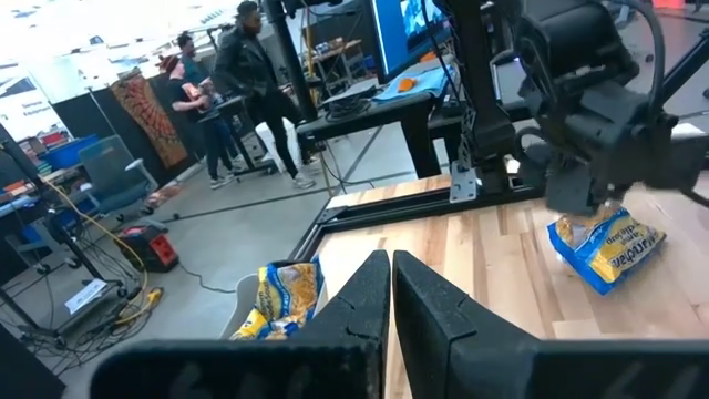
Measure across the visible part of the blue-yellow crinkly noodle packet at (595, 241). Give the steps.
True span: about 10.2 cm
Opposite edges: (570, 267), (627, 210)
Span in the image = sqrt((627 - 570)^2 + (267 - 210)^2) = 81 px
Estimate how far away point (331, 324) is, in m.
0.06
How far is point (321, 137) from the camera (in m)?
1.18
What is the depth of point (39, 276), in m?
3.52
